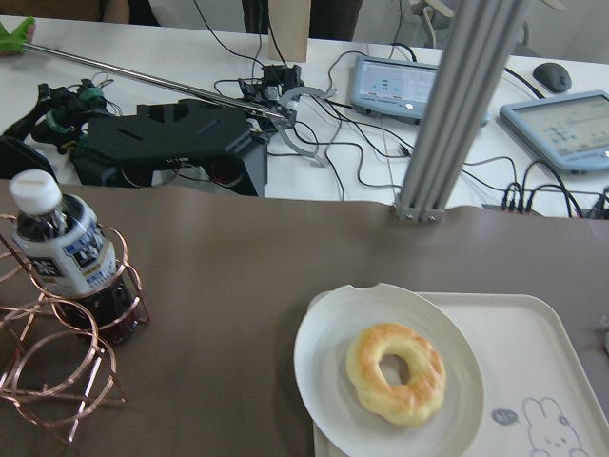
How far into the scene is the spot at pixel (461, 67), counting from the camera? Give it in millimeters. Leave out the unit.
464
What's the distance to the spot at pixel (10, 35) from the camera position? Give it in millimeters. Leave out the unit.
957
Find the distance between the spot at pixel (186, 123) and the camera. Give it in millimeters. Leave out the unit.
699
Depth reading at the spot at pixel (376, 307)? Give it in millimeters. Leave out the unit.
515
How far off is the spot at pixel (340, 58) from whoever took this picture? Give it in millimeters. Leave out the unit.
1114
